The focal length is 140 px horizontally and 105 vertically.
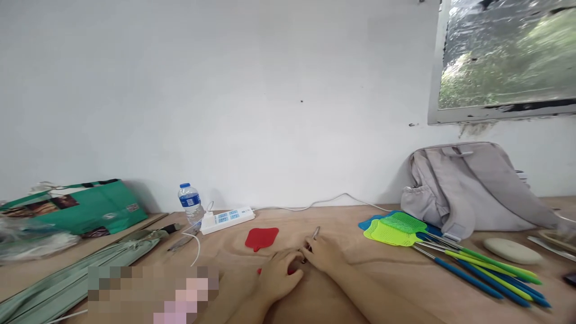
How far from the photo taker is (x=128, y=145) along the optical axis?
0.76m

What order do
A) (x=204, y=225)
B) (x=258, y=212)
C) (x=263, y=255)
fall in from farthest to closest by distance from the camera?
(x=258, y=212) → (x=204, y=225) → (x=263, y=255)

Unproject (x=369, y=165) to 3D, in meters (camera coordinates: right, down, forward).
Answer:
(0.329, 0.010, 0.614)

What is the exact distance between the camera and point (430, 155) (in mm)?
537

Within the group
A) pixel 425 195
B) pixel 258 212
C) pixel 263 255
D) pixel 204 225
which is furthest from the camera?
pixel 258 212

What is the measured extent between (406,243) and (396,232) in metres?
0.04

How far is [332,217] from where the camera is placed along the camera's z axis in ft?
1.90

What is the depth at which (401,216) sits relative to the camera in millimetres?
503

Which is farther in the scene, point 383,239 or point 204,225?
point 204,225

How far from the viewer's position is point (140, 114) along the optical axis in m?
0.70

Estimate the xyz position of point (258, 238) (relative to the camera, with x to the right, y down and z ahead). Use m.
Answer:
(-0.114, 0.332, 0.481)

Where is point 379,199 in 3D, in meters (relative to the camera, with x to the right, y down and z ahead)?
(0.392, 0.213, 0.646)

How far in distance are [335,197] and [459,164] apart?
1.531 feet

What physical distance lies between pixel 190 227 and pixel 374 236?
26.13 inches

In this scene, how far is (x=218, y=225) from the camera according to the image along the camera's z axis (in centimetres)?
55.8

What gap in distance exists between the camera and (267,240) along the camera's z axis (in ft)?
1.53

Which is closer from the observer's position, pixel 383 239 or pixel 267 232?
pixel 383 239

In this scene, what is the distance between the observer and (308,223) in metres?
0.55

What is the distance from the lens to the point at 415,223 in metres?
0.46

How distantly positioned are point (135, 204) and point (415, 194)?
119.1cm

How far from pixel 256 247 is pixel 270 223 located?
0.437 ft

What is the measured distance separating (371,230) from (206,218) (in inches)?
23.51
